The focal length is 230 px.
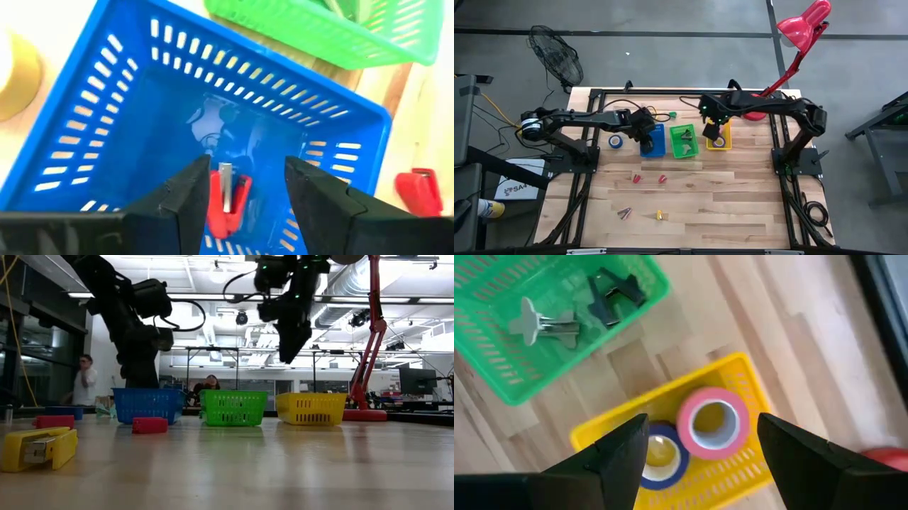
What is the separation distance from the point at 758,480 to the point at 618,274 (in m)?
0.230

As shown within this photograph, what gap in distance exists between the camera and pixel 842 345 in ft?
0.825

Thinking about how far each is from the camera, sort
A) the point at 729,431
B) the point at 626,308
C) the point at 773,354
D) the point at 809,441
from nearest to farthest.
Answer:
the point at 809,441
the point at 729,431
the point at 626,308
the point at 773,354

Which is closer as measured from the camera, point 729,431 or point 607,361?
point 729,431

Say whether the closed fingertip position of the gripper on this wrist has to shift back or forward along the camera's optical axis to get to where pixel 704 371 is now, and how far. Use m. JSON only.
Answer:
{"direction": "forward", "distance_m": 0.071}

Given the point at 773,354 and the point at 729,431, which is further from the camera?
the point at 773,354

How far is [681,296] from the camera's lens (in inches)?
9.09

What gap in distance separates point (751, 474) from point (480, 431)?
0.869ft

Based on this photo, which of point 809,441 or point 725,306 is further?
point 725,306

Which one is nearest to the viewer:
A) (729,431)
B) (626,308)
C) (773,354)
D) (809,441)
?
(809,441)

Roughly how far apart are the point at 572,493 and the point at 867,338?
1.038 feet

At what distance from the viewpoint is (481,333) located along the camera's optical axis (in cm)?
18.4

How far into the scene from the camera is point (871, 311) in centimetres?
24.9

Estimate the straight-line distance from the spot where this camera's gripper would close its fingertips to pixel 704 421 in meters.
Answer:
0.129

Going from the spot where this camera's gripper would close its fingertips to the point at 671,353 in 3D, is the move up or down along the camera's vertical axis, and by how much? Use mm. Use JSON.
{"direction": "up", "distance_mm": 50}

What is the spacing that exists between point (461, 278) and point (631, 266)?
0.429 ft

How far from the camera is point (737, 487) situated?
0.653ft

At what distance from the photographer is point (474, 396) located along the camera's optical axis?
8.63 inches

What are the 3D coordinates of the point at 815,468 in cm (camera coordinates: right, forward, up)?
(3.9, 6.7, -2.5)

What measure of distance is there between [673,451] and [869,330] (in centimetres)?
25.4

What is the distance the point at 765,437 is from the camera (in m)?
0.098

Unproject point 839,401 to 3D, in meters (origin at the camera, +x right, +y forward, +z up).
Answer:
(0.175, 0.256, -0.021)

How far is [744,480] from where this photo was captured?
206 millimetres

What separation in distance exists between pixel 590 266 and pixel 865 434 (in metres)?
0.348

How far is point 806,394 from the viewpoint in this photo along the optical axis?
0.825 ft

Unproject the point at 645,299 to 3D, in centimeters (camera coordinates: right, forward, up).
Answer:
(-3.5, 20.5, 7.5)

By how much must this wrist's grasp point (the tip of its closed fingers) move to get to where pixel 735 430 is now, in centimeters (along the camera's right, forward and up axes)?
(3.3, 8.4, -2.1)
